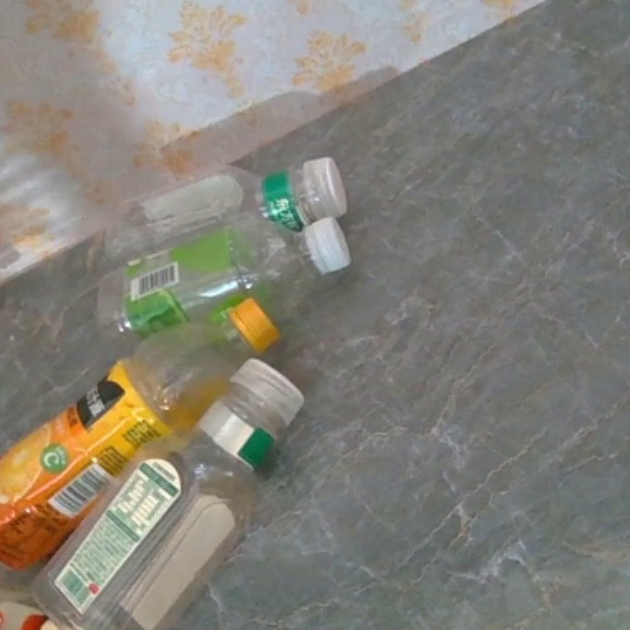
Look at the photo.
Question: To shift the view from the white-capped bottle at [168, 533] toward the orange-labelled bottle at [50, 466], should the camera pan right or left?
Answer: left

Question: Would it be wrong to say the orange-labelled bottle at [50, 466] is in the left half of the picture?
Answer: no

Question: If the gripper's lateral error is its position minus the white-capped bottle at [168, 533]'s, with leftward positive in the camera view, is that error positive or negative?
Answer: negative

